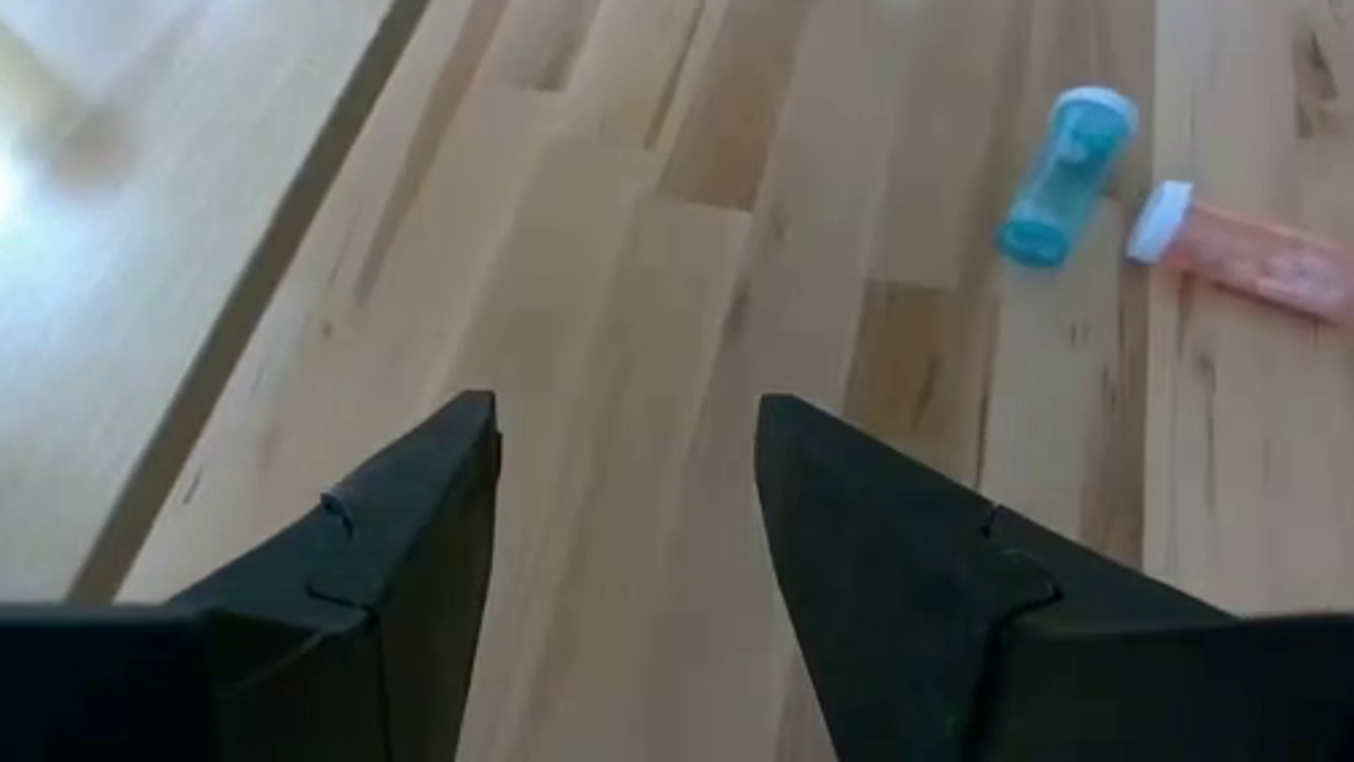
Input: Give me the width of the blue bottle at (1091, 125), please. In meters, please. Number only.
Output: 0.022
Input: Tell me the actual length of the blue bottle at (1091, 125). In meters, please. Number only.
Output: 0.067
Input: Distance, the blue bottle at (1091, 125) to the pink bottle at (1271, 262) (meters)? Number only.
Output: 0.068
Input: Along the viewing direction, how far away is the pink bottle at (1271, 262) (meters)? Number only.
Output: 0.270
